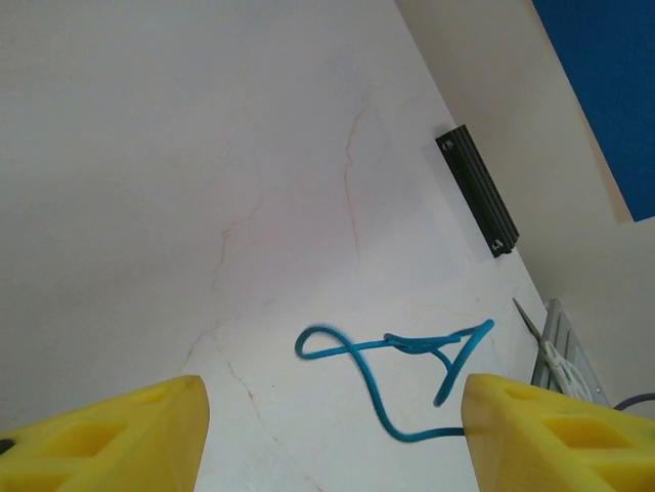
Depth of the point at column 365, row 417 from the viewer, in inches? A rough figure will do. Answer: 9 inches.
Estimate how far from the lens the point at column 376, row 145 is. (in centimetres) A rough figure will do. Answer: 34 centimetres.
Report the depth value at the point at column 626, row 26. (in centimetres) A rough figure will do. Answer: 45 centimetres.
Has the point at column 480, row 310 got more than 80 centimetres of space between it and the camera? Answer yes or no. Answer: No.
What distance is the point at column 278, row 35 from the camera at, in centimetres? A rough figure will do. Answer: 29 centimetres.
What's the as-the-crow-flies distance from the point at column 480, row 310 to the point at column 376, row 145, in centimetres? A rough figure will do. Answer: 18 centimetres.
